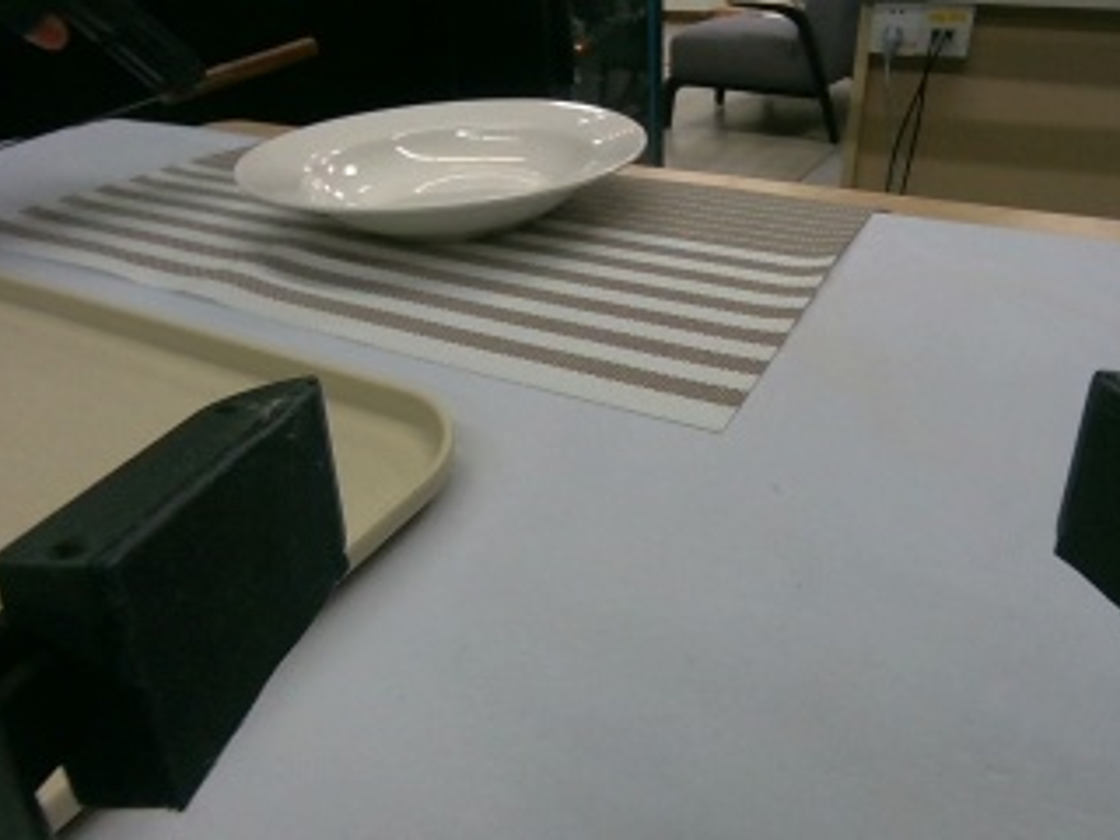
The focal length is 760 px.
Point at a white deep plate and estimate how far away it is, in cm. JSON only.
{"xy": [439, 159], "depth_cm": 46.9}
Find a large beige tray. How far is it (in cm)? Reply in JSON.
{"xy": [78, 383], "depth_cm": 27.4}
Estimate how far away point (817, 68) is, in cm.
216.1
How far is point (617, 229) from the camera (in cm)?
39.6
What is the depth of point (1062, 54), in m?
1.30
